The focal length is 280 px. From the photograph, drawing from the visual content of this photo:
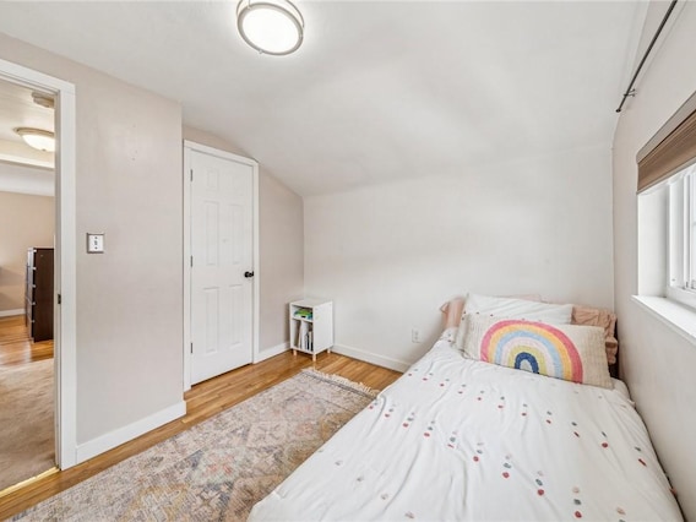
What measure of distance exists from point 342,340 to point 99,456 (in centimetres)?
210

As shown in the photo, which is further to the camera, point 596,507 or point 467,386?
point 467,386

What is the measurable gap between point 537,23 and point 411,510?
6.26ft

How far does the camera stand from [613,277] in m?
1.89

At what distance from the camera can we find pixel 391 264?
2817 millimetres

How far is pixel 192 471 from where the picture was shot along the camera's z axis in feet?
4.94

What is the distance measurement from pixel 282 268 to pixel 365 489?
2.61 metres

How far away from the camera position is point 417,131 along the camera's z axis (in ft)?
6.88

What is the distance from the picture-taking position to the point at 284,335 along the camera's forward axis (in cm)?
329

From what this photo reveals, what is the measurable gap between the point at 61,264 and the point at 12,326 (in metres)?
4.55

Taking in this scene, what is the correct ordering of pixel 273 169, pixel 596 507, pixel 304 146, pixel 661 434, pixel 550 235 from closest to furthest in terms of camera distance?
pixel 596 507, pixel 661 434, pixel 550 235, pixel 304 146, pixel 273 169

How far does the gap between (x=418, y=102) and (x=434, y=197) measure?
907 mm

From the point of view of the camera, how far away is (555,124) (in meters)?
1.82

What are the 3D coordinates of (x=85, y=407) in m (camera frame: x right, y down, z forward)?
(-1.51, 0.84, 1.60)

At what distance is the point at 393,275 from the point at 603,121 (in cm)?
181

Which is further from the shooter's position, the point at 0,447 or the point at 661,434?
the point at 0,447

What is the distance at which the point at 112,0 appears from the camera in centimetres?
127

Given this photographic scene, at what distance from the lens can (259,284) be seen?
2964mm

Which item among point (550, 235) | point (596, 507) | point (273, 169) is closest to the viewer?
point (596, 507)

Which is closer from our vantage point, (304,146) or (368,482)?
(368,482)

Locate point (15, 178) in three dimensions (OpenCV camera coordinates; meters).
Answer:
(-4.71, -1.17, 3.93)

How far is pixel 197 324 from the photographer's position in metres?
2.48

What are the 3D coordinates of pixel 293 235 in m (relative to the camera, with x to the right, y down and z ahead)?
(-0.65, -0.30, 3.37)
